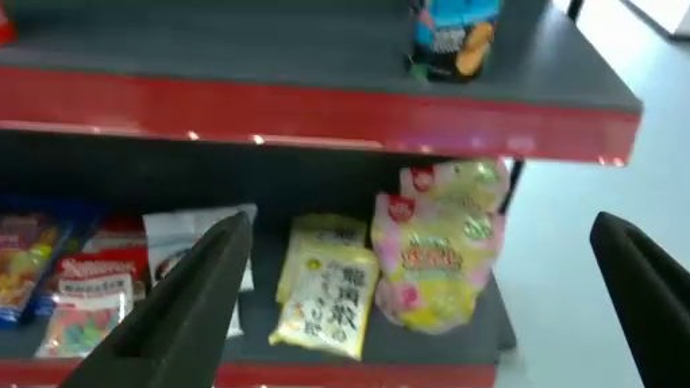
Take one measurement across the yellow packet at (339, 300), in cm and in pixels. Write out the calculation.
Real size ~ 11.9 cm
Endpoints: (292, 291), (370, 307)
Size in pixels = sqrt((370 - 292)**2 + (307 - 291)**2) = 80 px
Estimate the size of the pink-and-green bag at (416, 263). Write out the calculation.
Real size ~ 15.5 cm
Endpoints: (377, 255), (488, 279)
Size in pixels = sqrt((488 - 377)**2 + (279 - 255)**2) = 114 px
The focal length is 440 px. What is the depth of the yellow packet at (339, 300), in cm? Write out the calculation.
Distance = focal length * real size / size in pixels = 440 * 11.9 / 80 = 65.5 cm
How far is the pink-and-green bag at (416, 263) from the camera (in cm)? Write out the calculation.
Distance = focal length * real size / size in pixels = 440 * 15.5 / 114 = 59.8 cm
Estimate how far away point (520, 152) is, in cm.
34.3
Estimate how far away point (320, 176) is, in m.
0.752
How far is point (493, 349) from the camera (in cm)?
66.3
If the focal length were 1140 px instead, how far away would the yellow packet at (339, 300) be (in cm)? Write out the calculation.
Distance = focal length * real size / size in pixels = 1140 * 11.9 / 80 = 169.6 cm
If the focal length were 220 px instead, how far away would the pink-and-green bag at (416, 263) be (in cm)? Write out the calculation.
Distance = focal length * real size / size in pixels = 220 * 15.5 / 114 = 29.9 cm
